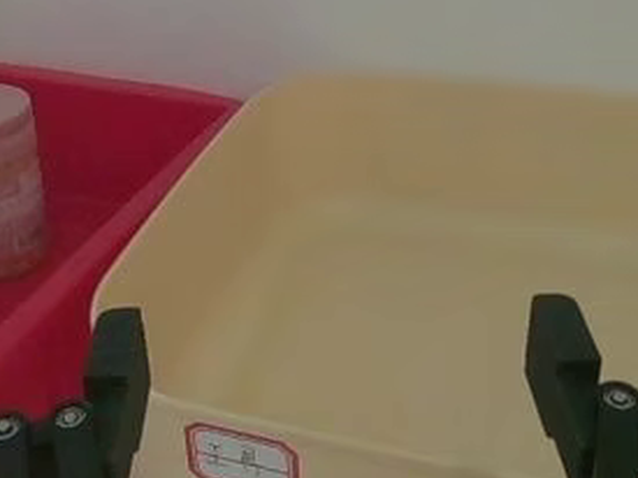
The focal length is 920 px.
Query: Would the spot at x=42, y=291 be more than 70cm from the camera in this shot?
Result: nope
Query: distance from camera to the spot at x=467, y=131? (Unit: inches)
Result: About 17.9in.
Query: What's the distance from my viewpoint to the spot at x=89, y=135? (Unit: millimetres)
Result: About 475mm from the camera.
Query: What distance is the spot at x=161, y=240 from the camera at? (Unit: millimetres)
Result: The camera is 339mm from the spot at x=161, y=240.
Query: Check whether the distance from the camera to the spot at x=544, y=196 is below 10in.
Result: nope
